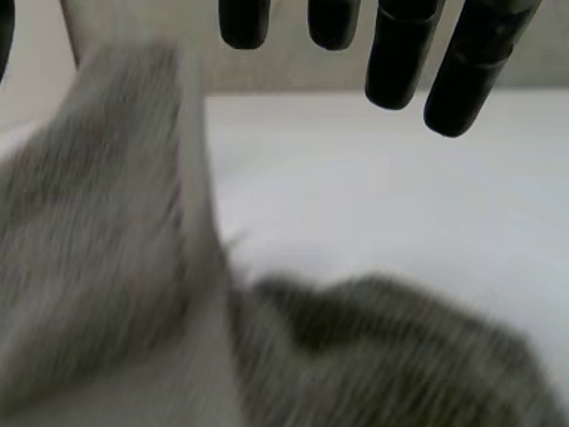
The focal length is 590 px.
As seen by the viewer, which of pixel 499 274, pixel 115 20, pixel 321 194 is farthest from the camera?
pixel 115 20

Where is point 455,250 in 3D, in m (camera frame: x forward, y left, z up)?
(0.351, -0.098, -0.022)

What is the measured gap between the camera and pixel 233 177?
488 millimetres

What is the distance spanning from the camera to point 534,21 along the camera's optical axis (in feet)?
2.037

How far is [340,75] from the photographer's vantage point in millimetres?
732

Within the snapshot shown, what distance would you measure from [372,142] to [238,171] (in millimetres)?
124

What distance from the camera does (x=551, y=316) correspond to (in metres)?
0.296

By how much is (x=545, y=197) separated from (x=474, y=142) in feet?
0.393

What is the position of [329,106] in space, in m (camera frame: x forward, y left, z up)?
(0.672, -0.048, 0.118)

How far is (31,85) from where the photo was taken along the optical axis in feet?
2.753

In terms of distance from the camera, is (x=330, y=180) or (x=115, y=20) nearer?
(x=330, y=180)

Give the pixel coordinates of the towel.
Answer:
[119, 411]

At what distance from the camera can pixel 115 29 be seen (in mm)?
865

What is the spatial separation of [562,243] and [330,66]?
0.446 meters

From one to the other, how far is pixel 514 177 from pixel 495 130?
11.2 cm

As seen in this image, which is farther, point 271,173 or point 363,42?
point 363,42

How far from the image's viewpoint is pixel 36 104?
2.785 ft

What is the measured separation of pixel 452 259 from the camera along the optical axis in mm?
344
